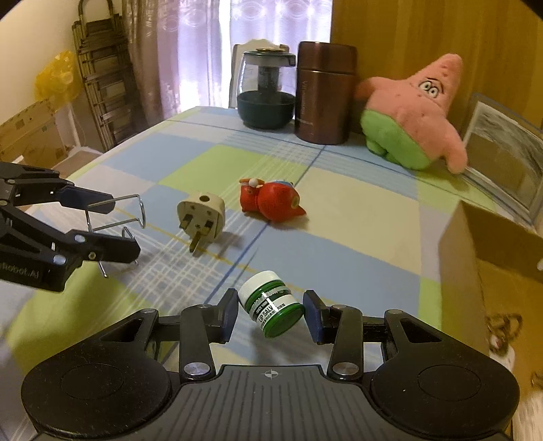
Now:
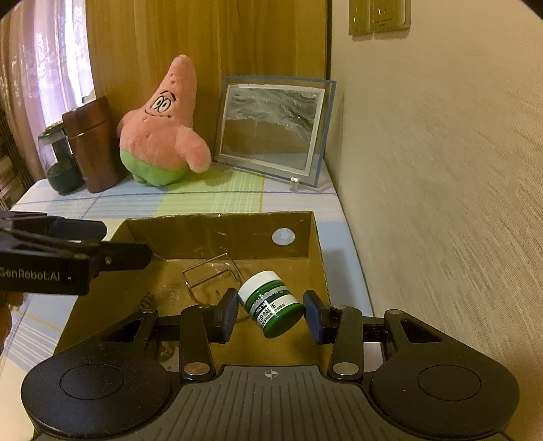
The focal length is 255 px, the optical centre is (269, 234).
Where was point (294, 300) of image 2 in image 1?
on the gripper
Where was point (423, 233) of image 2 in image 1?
out of view
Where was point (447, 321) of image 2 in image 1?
out of view
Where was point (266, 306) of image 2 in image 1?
moved
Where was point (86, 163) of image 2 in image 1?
[316, 106]
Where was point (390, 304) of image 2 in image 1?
out of view
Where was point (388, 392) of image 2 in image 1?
on the gripper
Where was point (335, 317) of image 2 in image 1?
on the gripper
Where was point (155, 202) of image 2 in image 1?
[410, 184]
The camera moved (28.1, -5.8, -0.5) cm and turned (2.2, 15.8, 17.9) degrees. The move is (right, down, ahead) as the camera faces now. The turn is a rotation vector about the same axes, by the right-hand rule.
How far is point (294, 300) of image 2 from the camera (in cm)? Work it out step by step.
Match in image 1: it moves with the camera, so can't triangulate
Depth ≈ 13.0 cm
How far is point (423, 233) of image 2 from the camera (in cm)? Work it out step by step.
Match in image 1: out of view, so can't triangulate
Depth ≈ 15.6 cm
